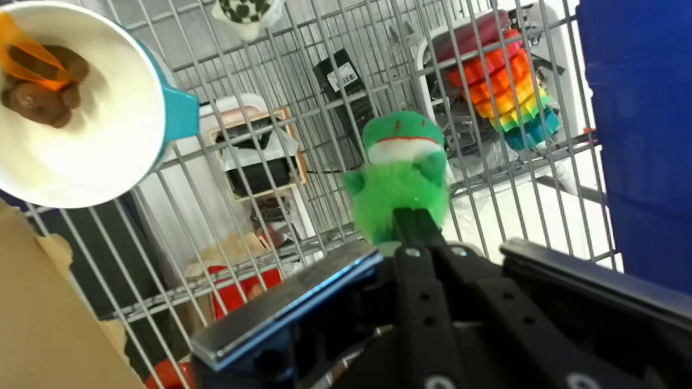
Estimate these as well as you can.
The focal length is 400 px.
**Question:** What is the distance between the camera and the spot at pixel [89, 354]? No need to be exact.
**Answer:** 32 cm

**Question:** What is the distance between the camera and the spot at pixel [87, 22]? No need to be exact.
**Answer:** 23 cm

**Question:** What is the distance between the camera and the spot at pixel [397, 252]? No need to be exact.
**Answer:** 13 cm

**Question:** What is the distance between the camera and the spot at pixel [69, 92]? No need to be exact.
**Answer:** 26 cm

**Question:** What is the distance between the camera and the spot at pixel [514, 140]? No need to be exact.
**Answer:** 76 cm

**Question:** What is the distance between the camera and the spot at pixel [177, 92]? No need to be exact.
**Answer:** 24 cm

